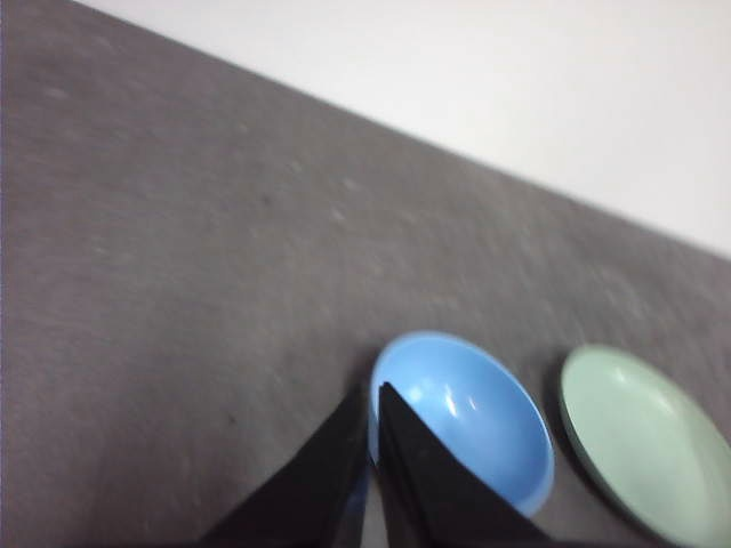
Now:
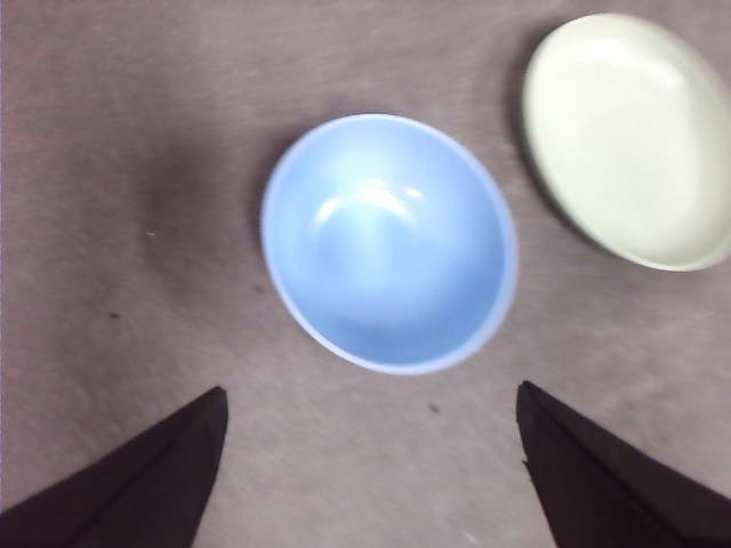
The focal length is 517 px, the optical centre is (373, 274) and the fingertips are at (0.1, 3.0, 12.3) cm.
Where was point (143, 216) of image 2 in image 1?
[278, 368]
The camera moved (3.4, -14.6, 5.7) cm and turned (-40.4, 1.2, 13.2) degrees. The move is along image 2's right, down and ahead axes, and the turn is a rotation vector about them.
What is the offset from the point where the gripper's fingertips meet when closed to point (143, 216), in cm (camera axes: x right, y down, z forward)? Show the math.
Same point in image 1: (278, 368)
Lens distortion: small
Corrected for the turn = (278, 368) rotated by (40.4, -1.2, -13.2) degrees = (234, 3)
Parallax in y = 3 - 216 = -213 px
Pixels from centre = 3 - 274 = -271 px
Depth = (focal length · move down - pixels from centre · move ahead) / parallax = (517 · (-14.6) - (-271) · 5.7) / (-213) = (-7548.2 - (-1544.7)) / (-213) = -6003.5 / (-213) = 28.2 cm
Right of the camera = (x - centre x) · depth / focal length = (143 - 373) · 28.2 / 517 = -12.5 cm
Down from the camera = (y - centre y) · depth / focal length = (216 - 274) · 28.2 / 517 = -3.2 cm
From the fingertips = (right, down, depth) - fingertips = (-12.5, -3.2, 28.2) - (0.1, 3.0, 12.3) = (-12.6, -6.2, 15.9) cm
Between the fingers? no
